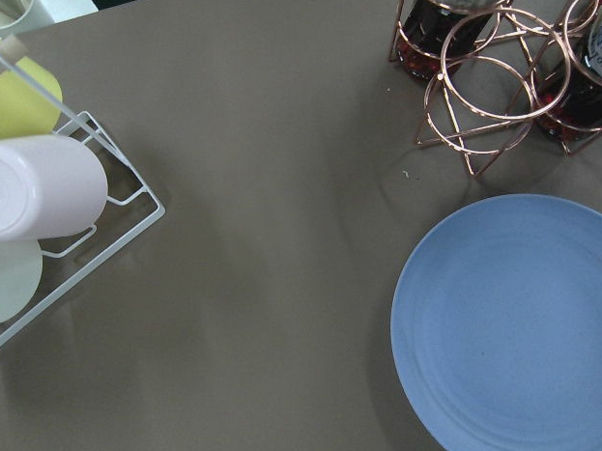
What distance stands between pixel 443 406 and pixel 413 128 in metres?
0.245

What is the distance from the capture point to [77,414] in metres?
0.381

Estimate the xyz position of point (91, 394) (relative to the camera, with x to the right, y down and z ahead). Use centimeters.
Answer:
(-18.0, 14.6, 38.5)

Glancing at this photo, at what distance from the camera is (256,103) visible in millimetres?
441

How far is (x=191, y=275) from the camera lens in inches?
15.92

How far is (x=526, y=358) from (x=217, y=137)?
33.6 centimetres

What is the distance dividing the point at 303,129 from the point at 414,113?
0.106 metres

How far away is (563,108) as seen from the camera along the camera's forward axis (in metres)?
0.369

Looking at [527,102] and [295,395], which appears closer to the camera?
[295,395]

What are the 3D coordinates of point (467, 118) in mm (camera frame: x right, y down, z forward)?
(156, -101, 424)

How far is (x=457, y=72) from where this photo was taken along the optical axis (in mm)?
436

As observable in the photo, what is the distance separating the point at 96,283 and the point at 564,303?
409mm

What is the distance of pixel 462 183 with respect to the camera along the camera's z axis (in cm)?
40.9

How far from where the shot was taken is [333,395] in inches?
14.66

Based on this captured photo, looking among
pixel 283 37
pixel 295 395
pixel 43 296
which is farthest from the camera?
pixel 283 37

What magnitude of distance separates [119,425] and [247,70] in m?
0.347

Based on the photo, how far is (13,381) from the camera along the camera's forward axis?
391 millimetres

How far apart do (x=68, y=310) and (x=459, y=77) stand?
0.425 m

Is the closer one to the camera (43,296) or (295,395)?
(295,395)

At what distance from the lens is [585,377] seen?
36.2 cm

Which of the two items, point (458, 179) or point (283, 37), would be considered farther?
point (283, 37)

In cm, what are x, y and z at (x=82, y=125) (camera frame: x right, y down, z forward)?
(-17.1, -7.9, 35.3)

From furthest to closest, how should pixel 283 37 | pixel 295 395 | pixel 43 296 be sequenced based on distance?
pixel 283 37 > pixel 43 296 > pixel 295 395
